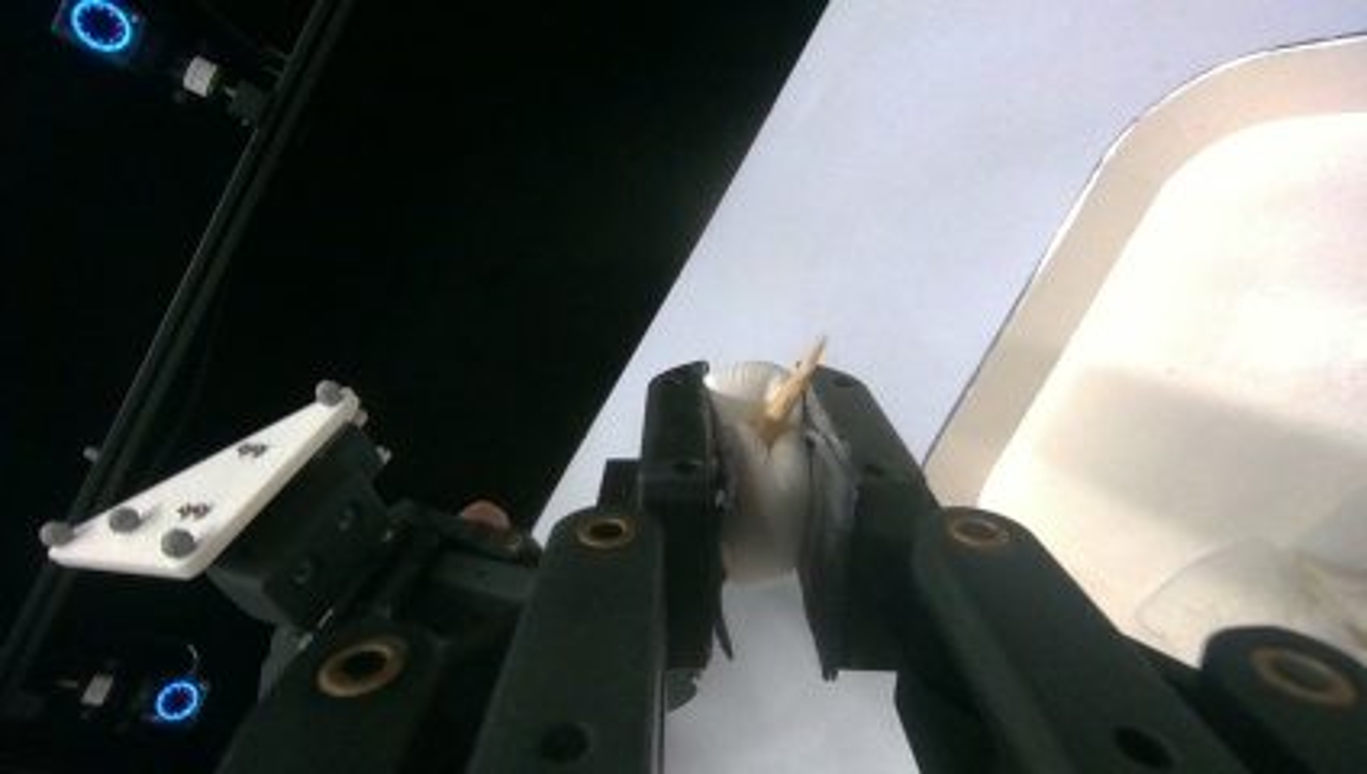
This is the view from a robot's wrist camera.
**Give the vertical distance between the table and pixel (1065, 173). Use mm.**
0mm

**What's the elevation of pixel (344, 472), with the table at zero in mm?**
151mm

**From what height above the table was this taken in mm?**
167mm

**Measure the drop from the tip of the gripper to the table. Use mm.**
110mm

